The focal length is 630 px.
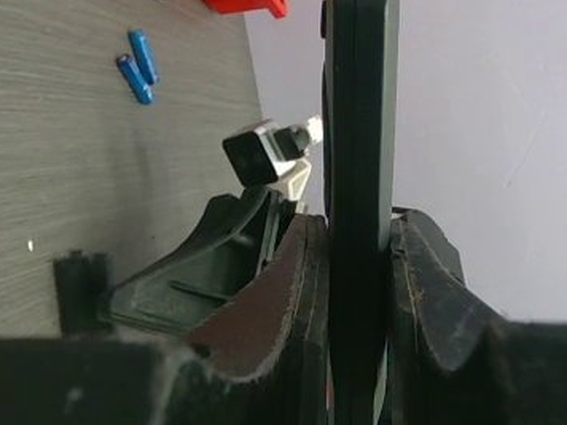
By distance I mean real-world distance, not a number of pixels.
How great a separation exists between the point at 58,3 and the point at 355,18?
347mm

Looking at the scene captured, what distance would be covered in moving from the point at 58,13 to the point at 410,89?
20.99 inches

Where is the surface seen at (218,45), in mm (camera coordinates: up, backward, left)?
(185, -694, 70)

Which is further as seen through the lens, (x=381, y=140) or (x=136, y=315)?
(x=136, y=315)

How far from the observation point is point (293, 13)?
2.781 ft

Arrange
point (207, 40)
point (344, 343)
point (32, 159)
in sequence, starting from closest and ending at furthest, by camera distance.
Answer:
point (344, 343) → point (32, 159) → point (207, 40)

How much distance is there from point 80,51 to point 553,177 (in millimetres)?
628

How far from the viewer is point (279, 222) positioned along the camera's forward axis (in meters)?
0.403

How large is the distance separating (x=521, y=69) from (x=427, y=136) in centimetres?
15.5

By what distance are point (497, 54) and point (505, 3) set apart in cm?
7.0

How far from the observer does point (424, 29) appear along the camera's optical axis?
814mm

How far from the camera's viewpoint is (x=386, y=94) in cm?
10.5

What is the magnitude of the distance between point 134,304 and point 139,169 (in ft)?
0.475

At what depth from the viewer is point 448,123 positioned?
821 millimetres

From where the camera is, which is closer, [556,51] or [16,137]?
[16,137]

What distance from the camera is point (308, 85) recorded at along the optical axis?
33.58 inches

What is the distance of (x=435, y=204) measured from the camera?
0.838m

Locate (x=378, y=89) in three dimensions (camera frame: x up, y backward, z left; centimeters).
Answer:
(2.1, -10.3, -1.6)

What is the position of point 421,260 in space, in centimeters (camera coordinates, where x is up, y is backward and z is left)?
(-0.8, -11.0, -2.4)

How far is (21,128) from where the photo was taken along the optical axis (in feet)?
1.136

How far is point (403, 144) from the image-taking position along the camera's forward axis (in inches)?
32.93

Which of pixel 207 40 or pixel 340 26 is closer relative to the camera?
pixel 340 26

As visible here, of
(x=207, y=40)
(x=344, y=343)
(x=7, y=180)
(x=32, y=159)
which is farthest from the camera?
(x=207, y=40)
